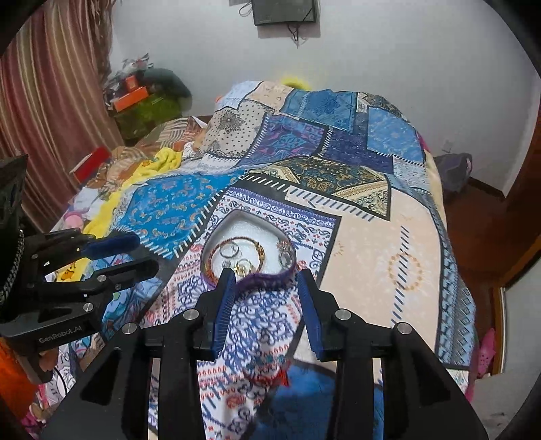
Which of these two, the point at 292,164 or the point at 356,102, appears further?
the point at 356,102

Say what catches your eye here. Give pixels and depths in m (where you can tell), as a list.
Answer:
- striped curtain [50,101]
- bracelet [236,241]
- box [243,226]: 0.251 m
- ring [286,259]

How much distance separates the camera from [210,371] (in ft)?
0.516

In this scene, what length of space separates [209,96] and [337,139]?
4.597ft

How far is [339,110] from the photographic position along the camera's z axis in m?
0.619

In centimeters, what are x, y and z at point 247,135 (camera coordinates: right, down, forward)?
(-5.0, -27.1, 60.1)

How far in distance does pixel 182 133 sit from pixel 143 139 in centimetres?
32.6

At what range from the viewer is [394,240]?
0.818 ft

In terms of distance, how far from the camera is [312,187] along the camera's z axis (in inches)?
12.06

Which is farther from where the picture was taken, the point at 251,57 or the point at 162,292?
the point at 251,57

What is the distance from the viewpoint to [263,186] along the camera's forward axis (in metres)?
0.311

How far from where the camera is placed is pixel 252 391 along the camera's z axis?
0.140 metres

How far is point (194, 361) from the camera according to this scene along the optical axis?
0.057 metres

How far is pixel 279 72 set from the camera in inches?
46.37

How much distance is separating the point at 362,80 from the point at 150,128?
59.53 inches

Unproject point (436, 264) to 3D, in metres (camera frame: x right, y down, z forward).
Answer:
(0.238, 0.057, 0.211)

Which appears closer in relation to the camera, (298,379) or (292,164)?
(298,379)

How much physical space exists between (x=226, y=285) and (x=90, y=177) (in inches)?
47.80
